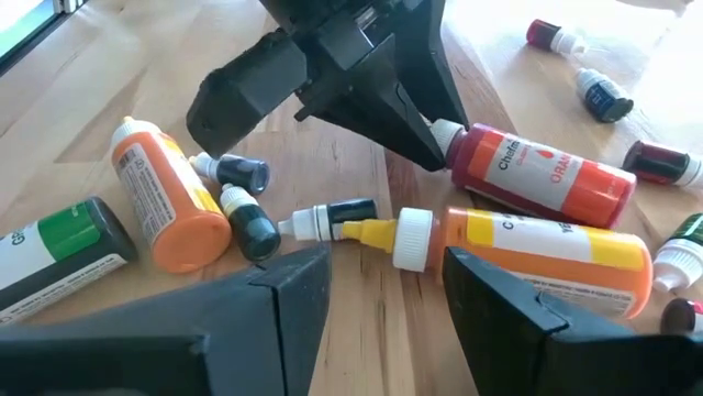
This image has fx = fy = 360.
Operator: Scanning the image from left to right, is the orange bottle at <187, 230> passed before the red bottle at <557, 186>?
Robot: Yes
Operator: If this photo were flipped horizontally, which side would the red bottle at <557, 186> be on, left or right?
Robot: Left
